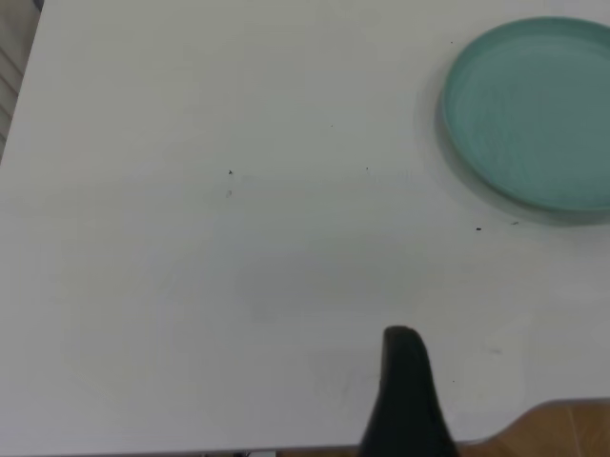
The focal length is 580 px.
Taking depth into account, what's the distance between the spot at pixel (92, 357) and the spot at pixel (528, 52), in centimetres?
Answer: I'd say 45.3 centimetres.
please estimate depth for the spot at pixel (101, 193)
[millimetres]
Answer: 501 millimetres.
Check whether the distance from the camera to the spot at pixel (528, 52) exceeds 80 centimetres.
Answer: No.
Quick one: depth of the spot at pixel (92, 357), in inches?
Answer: 17.2 inches, roughly.
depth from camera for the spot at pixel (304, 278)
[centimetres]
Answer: Roughly 45.4 centimetres.
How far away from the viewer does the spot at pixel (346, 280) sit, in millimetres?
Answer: Around 451 millimetres.
